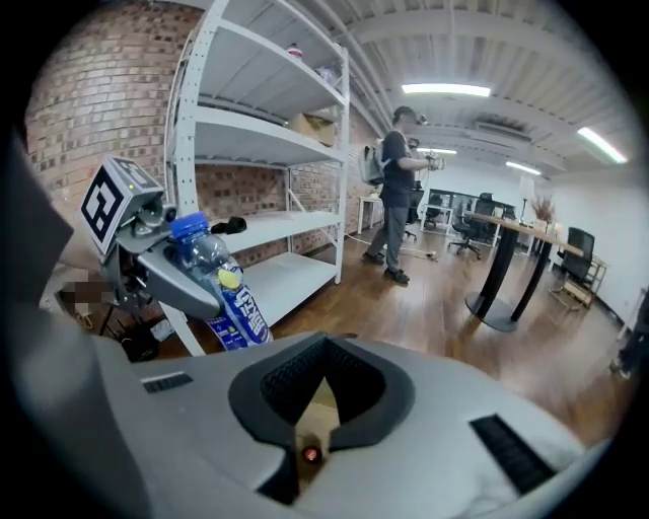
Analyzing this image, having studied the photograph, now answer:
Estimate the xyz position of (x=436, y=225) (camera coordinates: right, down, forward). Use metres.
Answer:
(3.588, -0.981, 4.180)

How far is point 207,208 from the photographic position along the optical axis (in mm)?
858

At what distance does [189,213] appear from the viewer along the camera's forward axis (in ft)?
1.122

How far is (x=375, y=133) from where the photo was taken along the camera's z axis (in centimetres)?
292.9

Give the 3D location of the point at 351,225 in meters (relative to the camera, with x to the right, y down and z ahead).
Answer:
(0.520, -0.577, 2.799)

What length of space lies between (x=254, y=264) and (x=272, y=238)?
0.776 metres

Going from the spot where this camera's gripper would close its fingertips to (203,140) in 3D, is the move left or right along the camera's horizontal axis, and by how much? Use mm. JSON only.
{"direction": "left", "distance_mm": 476}

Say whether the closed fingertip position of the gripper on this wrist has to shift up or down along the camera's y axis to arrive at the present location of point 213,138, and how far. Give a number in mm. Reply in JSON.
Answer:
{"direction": "up", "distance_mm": 517}

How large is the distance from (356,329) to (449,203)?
216.03 inches

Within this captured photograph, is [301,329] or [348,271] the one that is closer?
[301,329]

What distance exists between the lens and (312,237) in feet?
6.270

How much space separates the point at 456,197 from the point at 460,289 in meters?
4.461

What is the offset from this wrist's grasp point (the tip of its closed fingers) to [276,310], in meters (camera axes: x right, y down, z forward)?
(-0.243, 0.236, 0.663)

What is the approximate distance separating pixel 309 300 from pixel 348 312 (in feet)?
0.988

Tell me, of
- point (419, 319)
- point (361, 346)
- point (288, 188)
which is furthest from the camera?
point (288, 188)

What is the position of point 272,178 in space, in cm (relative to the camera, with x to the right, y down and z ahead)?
(-44.4, -67.3, 121.2)

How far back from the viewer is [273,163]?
1.116 m

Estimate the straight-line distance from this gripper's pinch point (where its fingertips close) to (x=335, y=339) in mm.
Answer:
19

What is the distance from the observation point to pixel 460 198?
12.262 ft

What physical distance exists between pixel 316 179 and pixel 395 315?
1.632 meters

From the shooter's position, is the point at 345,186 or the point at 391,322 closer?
the point at 391,322

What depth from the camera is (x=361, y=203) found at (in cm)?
284.8

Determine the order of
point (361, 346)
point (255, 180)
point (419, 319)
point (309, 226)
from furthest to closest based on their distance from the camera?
point (255, 180) > point (419, 319) > point (309, 226) > point (361, 346)

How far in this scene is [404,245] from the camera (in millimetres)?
2462

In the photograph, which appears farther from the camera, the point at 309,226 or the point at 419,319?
the point at 419,319

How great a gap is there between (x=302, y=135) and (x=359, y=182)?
237.8cm

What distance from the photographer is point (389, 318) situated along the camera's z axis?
952 millimetres
